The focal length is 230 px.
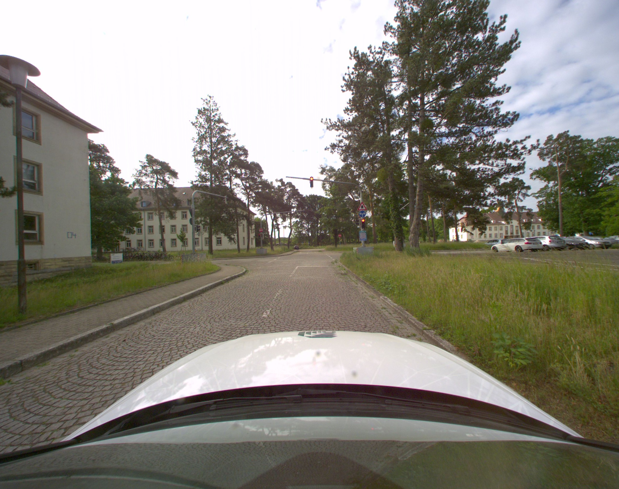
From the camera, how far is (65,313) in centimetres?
528

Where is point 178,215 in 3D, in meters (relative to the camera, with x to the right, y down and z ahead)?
(-34.86, -7.10, 59.87)

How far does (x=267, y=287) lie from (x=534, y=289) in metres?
7.25

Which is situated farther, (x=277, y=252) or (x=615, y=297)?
(x=277, y=252)

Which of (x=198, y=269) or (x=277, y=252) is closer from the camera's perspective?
(x=198, y=269)

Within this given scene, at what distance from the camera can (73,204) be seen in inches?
730

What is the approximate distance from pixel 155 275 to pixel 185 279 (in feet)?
3.64

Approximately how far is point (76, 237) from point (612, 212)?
4631cm

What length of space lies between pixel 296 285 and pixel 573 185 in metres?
92.3

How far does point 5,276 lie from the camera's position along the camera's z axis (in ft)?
46.9

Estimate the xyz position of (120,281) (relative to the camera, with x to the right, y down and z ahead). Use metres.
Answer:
(-8.01, 1.55, 9.57)

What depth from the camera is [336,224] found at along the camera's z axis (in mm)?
48110

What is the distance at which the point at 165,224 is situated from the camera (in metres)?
59.8

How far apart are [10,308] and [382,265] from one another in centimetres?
994

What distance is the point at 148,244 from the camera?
2362 inches

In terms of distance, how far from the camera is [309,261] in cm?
2072

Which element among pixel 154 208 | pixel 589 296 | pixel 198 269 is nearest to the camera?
pixel 589 296

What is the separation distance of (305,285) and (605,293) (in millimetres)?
7123

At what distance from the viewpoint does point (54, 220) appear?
1714 cm

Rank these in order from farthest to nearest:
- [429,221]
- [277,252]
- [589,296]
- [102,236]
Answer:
[429,221] → [277,252] → [102,236] → [589,296]

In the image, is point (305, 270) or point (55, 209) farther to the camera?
point (55, 209)

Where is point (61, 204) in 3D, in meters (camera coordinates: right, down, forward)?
(-19.21, -2.93, 17.63)

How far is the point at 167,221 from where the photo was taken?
197 ft
